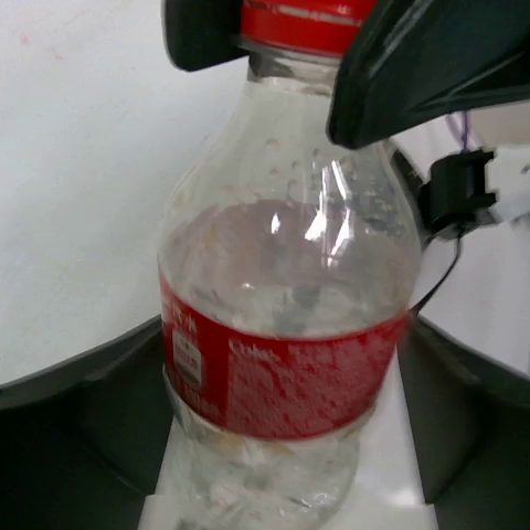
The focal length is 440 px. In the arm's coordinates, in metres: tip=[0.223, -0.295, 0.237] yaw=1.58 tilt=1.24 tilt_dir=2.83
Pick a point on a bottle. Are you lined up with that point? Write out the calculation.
Bottle: pixel (288, 330)
Spot straight below the gripper: (92, 344)
Gap right in the image ≈ -0.037 m (as if seen from straight overhead; perspective puts the point's pixel right of the landing spot)
Gap up in the image ≈ -0.010 m (as if seen from straight overhead; perspective puts the point's pixel above the landing spot)
Image right, in the arm's axes = (cos(yaw), sin(yaw)) = (cos(1.58), sin(1.58)) = (-0.009, 1.000)
Image up, in the arm's axes = (-sin(yaw), cos(yaw)) = (-1.000, -0.009)
Move = gap right · image right + gap up · image up = -0.037 · (-0.009, 1.000) + (-0.010) · (-1.000, -0.009) = (0.010, -0.037) m
Goal = tip + move = (0.223, -0.295) + (0.010, -0.037) = (0.233, -0.332) m
Distance to move = √(0.010² + (-0.037)²) = 0.038 m
Lined up (within 0.02 m)? 0.038 ≥ 0.02, so no
